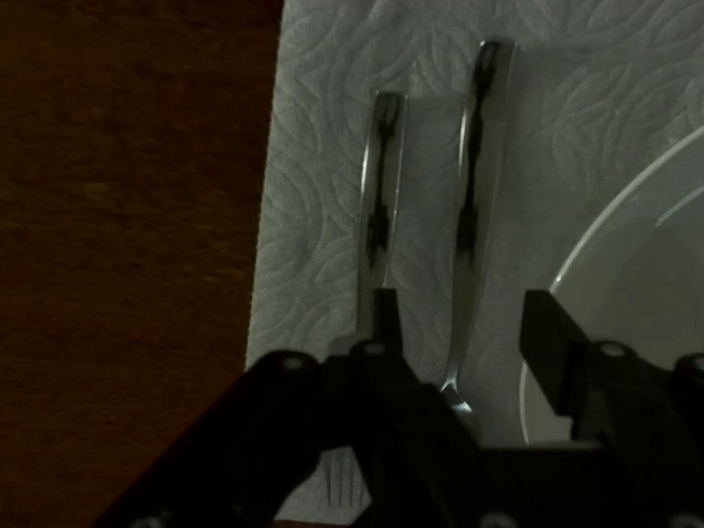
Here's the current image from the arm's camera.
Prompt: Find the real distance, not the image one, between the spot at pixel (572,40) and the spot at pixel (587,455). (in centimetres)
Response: 14.5

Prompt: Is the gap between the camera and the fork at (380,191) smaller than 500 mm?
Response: Yes

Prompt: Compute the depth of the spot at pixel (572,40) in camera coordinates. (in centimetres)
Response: 18.1

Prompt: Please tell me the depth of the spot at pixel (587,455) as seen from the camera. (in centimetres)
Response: 9.3

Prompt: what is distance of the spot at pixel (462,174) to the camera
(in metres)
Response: 0.198

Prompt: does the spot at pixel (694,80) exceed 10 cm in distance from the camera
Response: Yes

